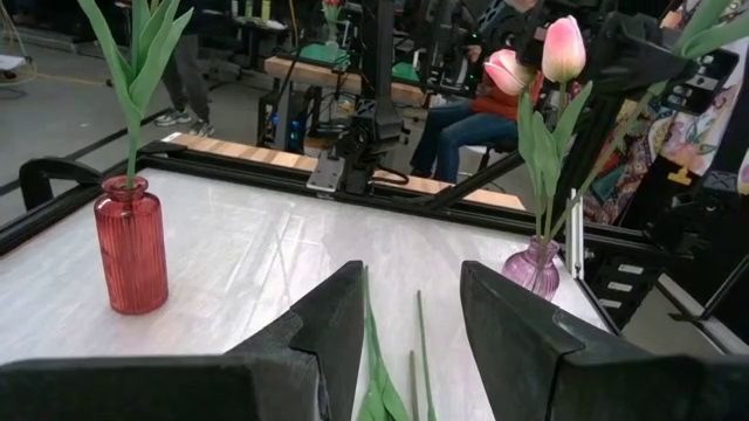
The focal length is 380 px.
- Looking at this wrist-camera photo, should the end effector go up or down to be pointed right at the red-pink tulip at (x=563, y=63)?
- Up.
- How long is a straight line from the fingertips to the purple vase at (x=529, y=269)? A rough figure will do.
- 331 millimetres.
- For a straight-on approach to the green leaf at (x=565, y=126), what lateral and vertical repositioning does the gripper need first? A rough figure will do.
- Right: 147 millimetres / up: 16 millimetres.
- What is the remaining forward travel for the fingers to reach the red-pink tulip at (x=563, y=63)? A rough figure will do.
- 221 millimetres.
- Do I correct left or right to get aligned with the red-pink tulip at (x=563, y=63)?
- Right.
